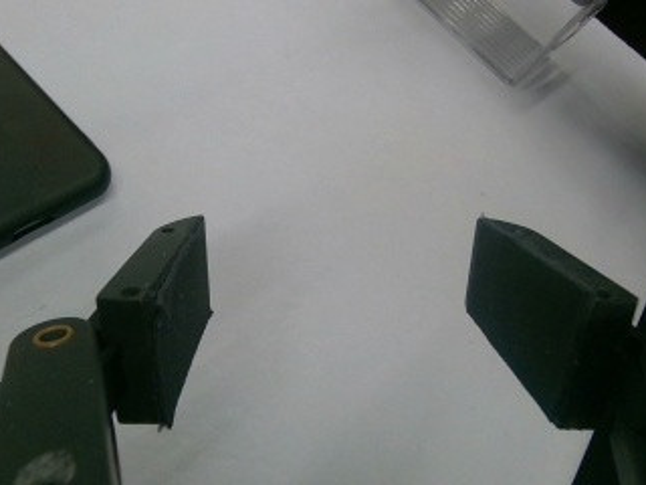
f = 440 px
pixel (81, 215)/pixel (150, 148) farther from lens: pixel (150, 148)
pixel (628, 399) observed depth (m): 0.072
depth to pixel (424, 372) (m): 0.191
farther one between pixel (582, 217) and pixel (178, 326): pixel (582, 217)
